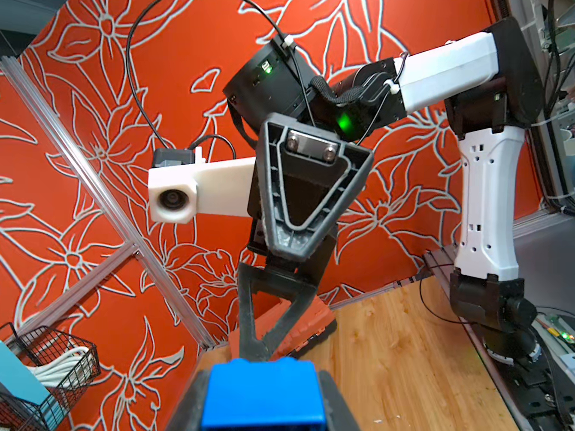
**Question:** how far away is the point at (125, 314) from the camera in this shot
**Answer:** The camera sees the point at (125, 314) at a depth of 764 mm.

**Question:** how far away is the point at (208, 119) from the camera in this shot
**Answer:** The camera sees the point at (208, 119) at a depth of 725 mm.

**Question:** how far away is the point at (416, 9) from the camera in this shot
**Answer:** The camera sees the point at (416, 9) at a depth of 610 mm.

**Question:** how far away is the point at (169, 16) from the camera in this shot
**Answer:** The camera sees the point at (169, 16) at a depth of 655 mm.

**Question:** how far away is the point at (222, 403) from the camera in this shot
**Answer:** The camera sees the point at (222, 403) at a depth of 68 mm.

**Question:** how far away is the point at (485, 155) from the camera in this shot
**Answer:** The camera sees the point at (485, 155) at a depth of 420 mm.

